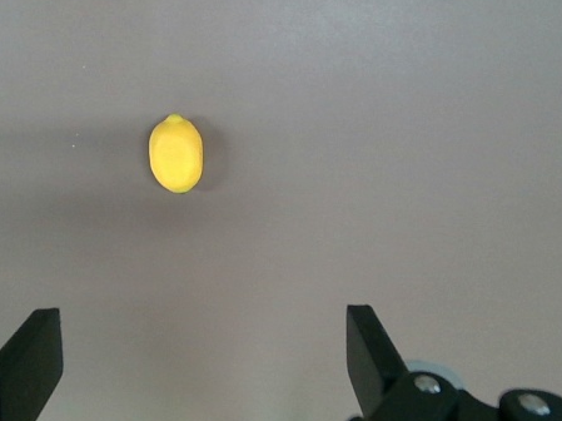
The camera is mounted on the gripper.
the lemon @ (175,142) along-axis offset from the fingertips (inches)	14.7
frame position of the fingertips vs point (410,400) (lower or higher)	higher
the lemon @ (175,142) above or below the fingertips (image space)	above
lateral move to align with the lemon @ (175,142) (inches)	left: 2.0
